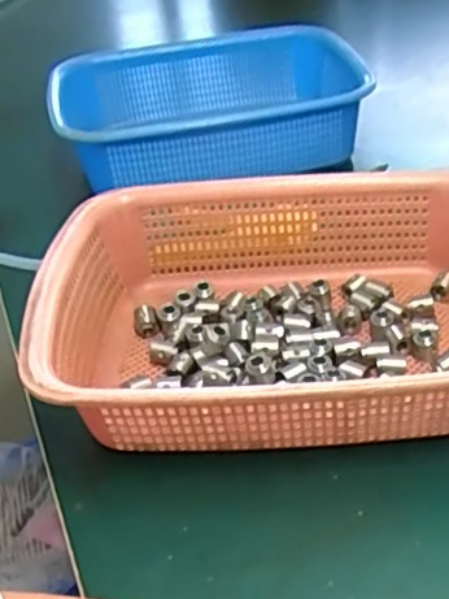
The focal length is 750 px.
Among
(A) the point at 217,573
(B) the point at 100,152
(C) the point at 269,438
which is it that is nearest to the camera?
(A) the point at 217,573

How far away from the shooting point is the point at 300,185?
549mm

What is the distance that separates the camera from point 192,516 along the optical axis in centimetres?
41.2

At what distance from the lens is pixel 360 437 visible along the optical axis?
0.42m

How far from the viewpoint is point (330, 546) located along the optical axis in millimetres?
386

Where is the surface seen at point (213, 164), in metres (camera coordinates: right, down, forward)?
(-0.009, -0.122, 0.716)

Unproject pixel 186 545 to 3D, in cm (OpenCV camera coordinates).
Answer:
(-2.1, 13.2, 39.7)

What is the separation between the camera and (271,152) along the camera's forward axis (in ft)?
2.35

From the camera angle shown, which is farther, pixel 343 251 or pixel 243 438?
pixel 343 251

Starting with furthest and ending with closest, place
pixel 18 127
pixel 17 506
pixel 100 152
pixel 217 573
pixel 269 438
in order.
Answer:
pixel 17 506
pixel 18 127
pixel 100 152
pixel 269 438
pixel 217 573

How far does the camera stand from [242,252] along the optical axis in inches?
22.63

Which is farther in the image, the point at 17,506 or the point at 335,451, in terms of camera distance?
the point at 17,506

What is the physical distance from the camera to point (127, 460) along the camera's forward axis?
1.459 feet

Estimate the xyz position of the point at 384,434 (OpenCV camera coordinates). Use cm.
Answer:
(9.2, 7.7, 42.1)

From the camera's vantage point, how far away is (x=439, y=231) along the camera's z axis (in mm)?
551

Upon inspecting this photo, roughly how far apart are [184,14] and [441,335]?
1.03 m

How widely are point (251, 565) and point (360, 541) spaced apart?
0.06 meters

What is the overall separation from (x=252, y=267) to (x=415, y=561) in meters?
0.27

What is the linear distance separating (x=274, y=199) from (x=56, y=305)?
0.18m

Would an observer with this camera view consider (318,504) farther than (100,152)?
No

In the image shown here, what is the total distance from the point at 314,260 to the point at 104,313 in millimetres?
160

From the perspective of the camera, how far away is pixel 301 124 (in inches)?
27.49

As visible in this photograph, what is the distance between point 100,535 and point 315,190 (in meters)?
0.28
